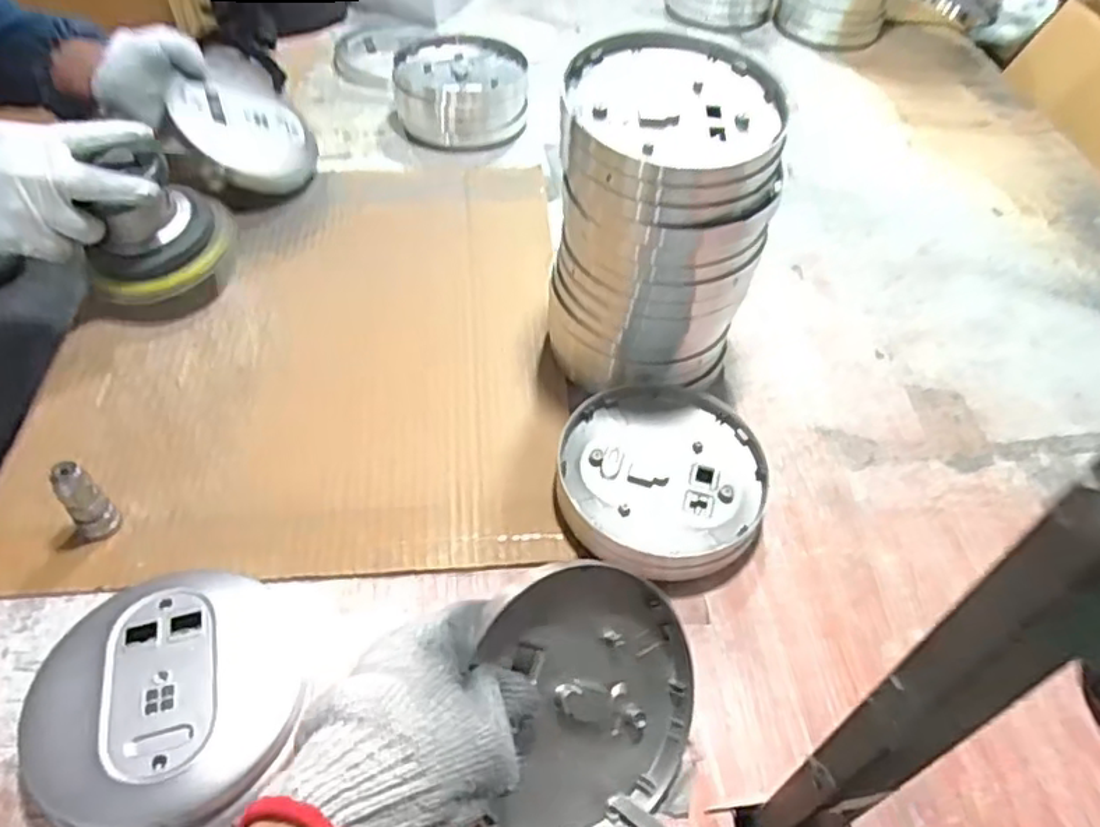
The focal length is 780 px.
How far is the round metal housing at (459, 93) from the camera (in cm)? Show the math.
Edges: (392, 92), (528, 92)
Real span ~ 14.3 cm
Span in pixels = 528 - 392 = 136 px
Distance from the camera = focal length * real span / span in pixels = 780 * 14.3 / 136 = 82.0 cm
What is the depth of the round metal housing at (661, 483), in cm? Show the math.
Edges: (555, 483), (768, 483)
Real span ~ 14.4 cm
Span in pixels = 768 - 555 = 213 px
Distance from the camera = focal length * real span / span in pixels = 780 * 14.4 / 213 = 52.7 cm
